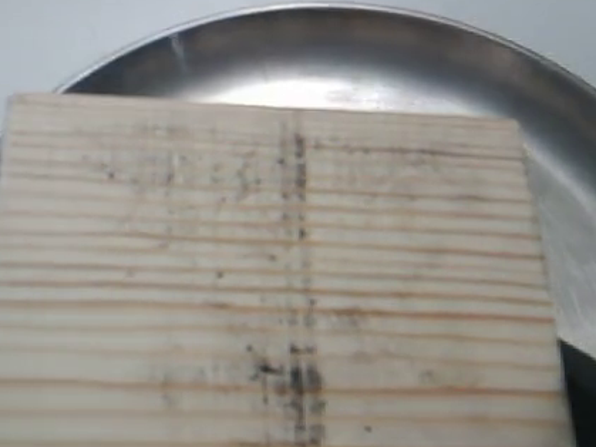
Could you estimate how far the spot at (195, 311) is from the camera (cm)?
8.8

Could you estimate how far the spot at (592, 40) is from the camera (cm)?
28.0

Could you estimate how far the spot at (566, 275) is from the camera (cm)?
23.6

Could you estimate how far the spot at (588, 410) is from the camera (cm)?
8.8

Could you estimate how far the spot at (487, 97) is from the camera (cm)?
25.9

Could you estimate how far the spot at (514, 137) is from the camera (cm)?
10.4

